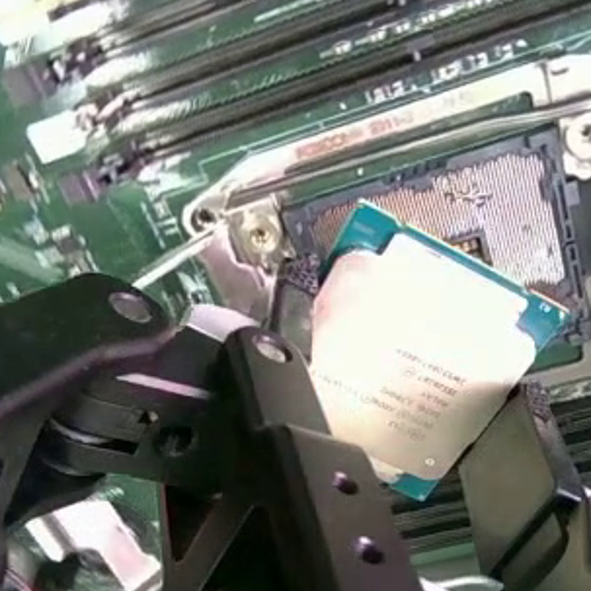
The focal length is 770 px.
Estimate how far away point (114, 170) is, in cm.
15.0
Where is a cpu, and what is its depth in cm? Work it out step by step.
Pixel: (435, 344)
Edges: (312, 305), (498, 408)
Size in the image = sqrt((498 - 312)^2 + (408 - 305)^2) = 213 px
Physical size ≈ 4.2 cm
Depth = focal length * physical size / size in the image = 770 * 4.2 / 213 = 15.2 cm
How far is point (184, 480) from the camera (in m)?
0.110
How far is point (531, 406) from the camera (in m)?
0.145
